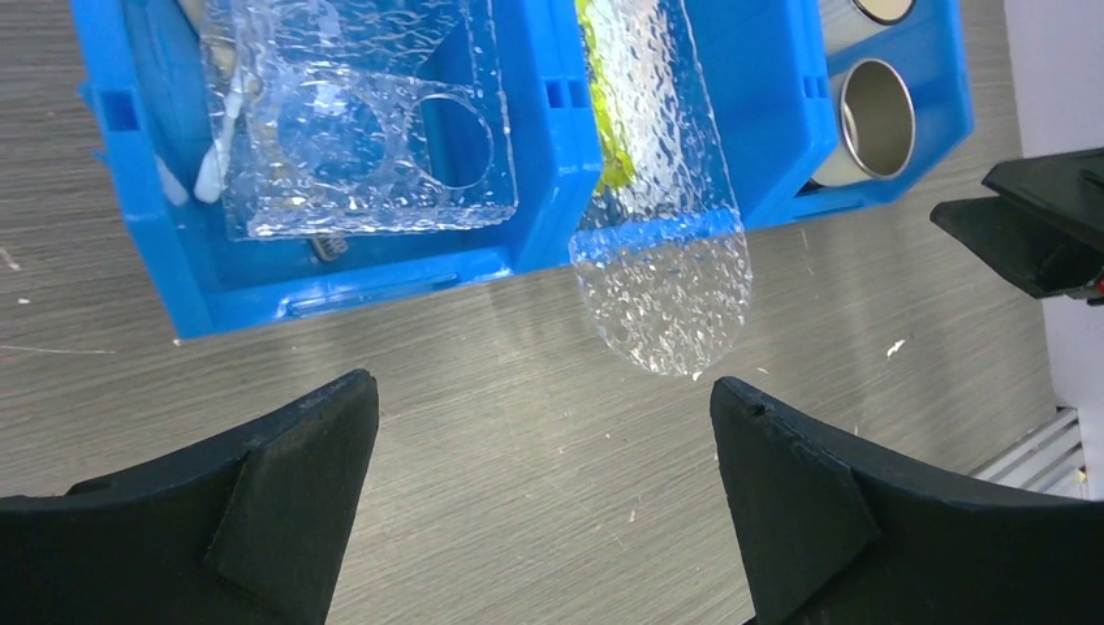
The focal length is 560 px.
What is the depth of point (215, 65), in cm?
24.0
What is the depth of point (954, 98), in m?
0.357
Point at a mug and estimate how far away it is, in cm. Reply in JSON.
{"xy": [875, 111], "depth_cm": 38.1}
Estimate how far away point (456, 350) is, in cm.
31.5
